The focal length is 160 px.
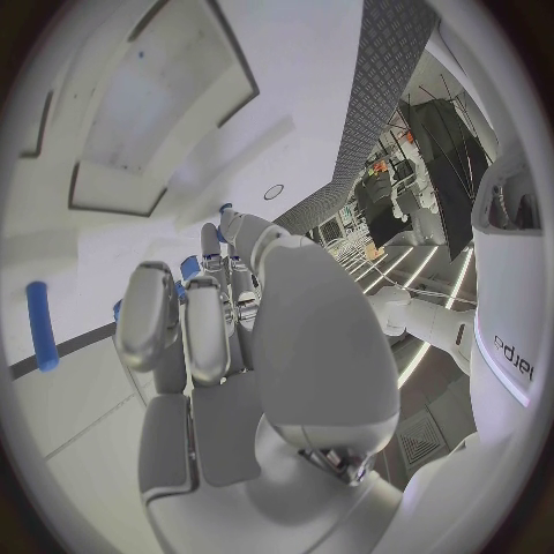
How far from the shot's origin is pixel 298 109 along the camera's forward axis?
2.89 inches

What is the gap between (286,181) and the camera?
148mm

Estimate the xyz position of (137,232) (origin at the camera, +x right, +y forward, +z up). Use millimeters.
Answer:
(-96, 85, 25)

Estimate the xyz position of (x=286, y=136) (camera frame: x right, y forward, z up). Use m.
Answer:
(0.011, 0.091, 0.078)

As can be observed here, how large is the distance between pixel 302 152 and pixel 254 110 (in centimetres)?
6.9

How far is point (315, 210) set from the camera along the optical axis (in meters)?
0.343

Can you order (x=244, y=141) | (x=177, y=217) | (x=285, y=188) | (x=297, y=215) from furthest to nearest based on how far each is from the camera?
(x=297, y=215) → (x=285, y=188) → (x=177, y=217) → (x=244, y=141)

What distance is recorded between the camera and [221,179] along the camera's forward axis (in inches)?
3.73

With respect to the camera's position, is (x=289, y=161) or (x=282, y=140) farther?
(x=289, y=161)

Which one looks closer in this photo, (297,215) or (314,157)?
(314,157)

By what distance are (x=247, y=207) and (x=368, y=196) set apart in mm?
1952

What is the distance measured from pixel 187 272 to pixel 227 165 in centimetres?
12.3

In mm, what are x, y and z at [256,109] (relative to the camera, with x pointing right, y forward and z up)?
(-7, 62, 70)

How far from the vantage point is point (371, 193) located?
56.62 inches

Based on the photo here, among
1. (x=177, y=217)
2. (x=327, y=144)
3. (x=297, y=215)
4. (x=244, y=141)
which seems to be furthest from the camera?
(x=297, y=215)

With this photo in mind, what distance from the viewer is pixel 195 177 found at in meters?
0.080

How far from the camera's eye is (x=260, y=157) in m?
0.096

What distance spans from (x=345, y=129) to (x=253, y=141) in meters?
0.101

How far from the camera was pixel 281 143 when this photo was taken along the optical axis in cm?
9.5

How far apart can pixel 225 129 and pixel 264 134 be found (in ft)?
0.090

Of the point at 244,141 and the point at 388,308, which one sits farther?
the point at 388,308

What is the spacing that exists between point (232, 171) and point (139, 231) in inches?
2.99

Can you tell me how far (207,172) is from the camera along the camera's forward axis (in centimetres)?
8.2
